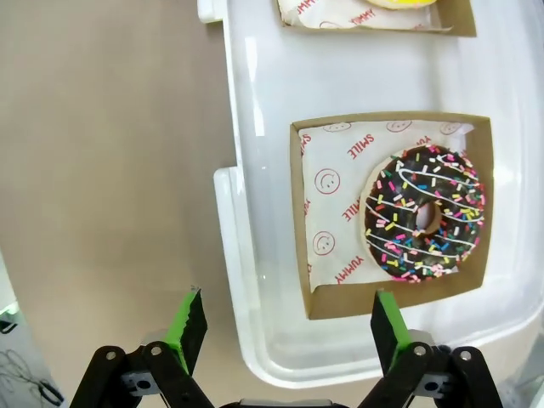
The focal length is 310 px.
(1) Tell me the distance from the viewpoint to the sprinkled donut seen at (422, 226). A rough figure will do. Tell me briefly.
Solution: 20 cm or so.
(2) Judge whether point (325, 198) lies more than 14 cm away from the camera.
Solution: Yes
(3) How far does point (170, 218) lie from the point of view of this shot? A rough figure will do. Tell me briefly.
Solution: 22 cm.
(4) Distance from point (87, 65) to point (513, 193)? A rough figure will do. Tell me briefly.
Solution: Straight line: 37 cm.
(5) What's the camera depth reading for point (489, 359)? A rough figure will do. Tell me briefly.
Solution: Approximately 26 cm.
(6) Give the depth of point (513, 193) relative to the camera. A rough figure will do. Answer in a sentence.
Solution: The depth is 21 cm.
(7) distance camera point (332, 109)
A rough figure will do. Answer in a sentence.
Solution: I'd estimate 20 cm.
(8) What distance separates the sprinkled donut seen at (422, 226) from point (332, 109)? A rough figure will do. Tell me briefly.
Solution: Roughly 10 cm.
